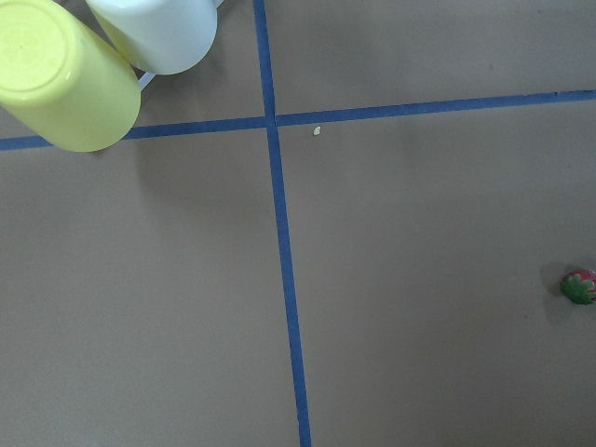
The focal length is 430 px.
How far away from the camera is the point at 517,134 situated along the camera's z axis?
1.297ft

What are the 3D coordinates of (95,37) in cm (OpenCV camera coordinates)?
(-11.1, -10.3, 23.6)

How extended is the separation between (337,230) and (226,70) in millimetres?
168

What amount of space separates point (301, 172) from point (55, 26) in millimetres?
214

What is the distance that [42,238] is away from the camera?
1.174 feet

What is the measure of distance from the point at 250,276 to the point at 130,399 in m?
0.143

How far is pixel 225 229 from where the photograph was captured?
372 mm

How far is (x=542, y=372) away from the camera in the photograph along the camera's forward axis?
39.6 cm

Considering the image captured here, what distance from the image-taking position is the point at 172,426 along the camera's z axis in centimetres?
36.7

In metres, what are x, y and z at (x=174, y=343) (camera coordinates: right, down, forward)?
(-0.105, 0.099, 0.367)

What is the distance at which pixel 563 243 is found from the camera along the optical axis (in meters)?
0.398

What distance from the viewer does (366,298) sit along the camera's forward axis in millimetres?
382

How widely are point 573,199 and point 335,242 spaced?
226mm

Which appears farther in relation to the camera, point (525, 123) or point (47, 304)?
point (525, 123)

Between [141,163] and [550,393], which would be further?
[550,393]

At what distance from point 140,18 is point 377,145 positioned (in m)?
0.223

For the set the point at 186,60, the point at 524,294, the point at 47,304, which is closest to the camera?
the point at 186,60

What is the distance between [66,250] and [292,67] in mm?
246

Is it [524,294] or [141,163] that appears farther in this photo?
[524,294]

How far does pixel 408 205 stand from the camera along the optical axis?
38.6 cm

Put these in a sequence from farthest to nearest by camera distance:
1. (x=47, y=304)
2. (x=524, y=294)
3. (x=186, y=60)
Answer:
1. (x=524, y=294)
2. (x=47, y=304)
3. (x=186, y=60)

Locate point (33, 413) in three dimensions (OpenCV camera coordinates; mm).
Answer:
(-219, 155, 357)

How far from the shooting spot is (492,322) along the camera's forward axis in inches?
15.44
